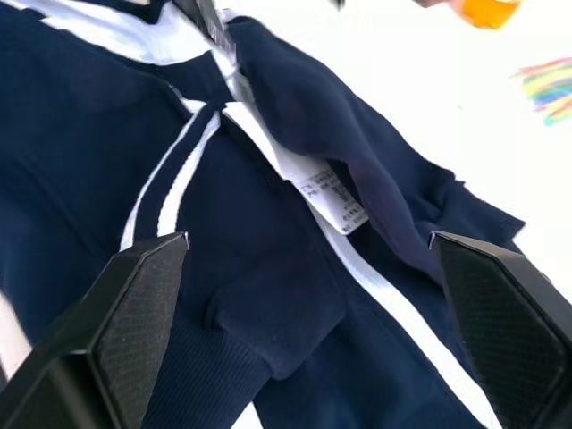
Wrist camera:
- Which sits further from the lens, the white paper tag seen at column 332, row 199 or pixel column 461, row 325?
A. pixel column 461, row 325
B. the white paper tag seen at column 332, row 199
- B
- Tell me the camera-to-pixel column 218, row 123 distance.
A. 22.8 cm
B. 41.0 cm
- A
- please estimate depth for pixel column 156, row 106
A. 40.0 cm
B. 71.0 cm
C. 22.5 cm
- C
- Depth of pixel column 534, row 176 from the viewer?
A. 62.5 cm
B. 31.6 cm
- B
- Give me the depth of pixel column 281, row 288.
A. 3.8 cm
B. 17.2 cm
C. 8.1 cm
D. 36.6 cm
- B
